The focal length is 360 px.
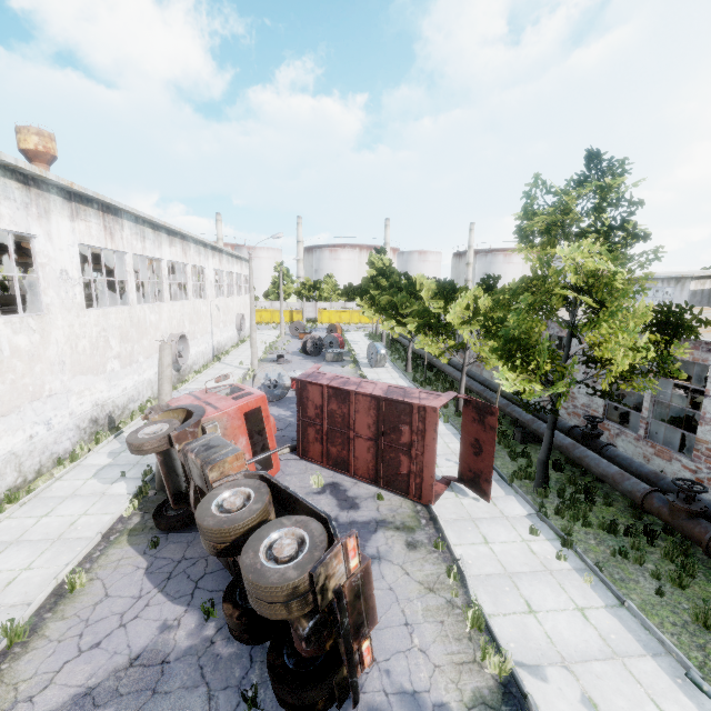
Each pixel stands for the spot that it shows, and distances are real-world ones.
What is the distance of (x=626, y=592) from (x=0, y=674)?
11.9 m

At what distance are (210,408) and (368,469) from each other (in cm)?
536

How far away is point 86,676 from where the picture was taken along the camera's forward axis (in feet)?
19.4

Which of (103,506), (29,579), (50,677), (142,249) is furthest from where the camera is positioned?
(142,249)

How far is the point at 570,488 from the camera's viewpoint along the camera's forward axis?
1180 centimetres

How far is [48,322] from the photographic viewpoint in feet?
40.7

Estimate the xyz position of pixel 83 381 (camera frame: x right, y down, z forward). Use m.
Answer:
(-10.88, 1.05, 14.23)

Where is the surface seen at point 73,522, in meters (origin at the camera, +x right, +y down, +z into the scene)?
(-7.72, 4.58, 9.74)

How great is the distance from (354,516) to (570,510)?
244 inches

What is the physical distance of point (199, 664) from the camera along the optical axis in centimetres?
612

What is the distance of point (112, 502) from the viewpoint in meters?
10.7

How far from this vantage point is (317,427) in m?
12.8

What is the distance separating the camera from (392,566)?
8.37 meters

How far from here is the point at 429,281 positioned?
939 inches

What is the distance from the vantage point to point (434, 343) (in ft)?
59.3

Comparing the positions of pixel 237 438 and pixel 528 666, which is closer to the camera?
pixel 528 666

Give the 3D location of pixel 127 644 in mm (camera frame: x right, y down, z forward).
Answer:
(-4139, 5247, 6445)

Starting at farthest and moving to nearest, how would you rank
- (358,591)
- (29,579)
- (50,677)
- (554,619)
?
(29,579), (554,619), (50,677), (358,591)

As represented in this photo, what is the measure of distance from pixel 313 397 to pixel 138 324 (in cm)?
1178

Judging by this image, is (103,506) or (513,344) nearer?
(513,344)

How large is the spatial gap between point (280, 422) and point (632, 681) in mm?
14011

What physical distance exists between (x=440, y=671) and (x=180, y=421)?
8.50 m

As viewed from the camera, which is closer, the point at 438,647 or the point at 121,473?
the point at 438,647
